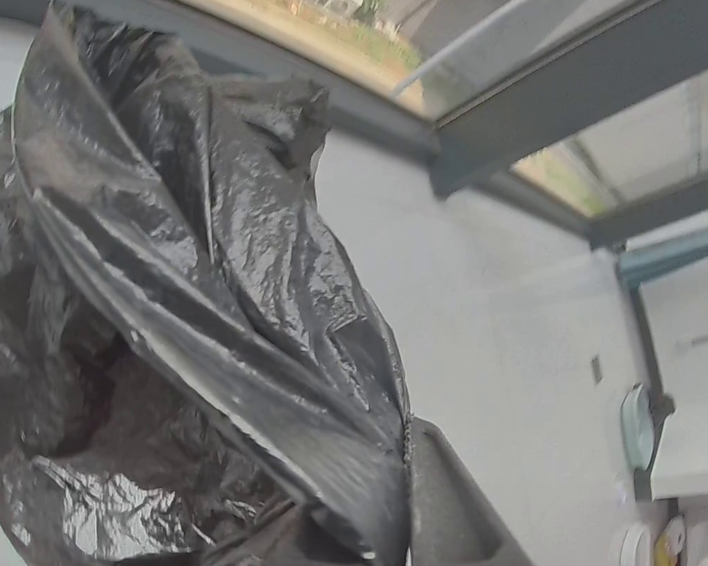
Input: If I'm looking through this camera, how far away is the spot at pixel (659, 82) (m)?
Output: 0.413m.
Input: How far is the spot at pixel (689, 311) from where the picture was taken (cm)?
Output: 193.3cm.
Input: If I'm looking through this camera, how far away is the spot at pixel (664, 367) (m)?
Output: 2.057m.
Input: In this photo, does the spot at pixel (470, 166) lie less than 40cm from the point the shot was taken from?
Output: No.
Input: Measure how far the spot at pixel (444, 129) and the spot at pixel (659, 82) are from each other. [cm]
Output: 45.3cm.
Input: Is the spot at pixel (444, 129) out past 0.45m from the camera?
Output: Yes.
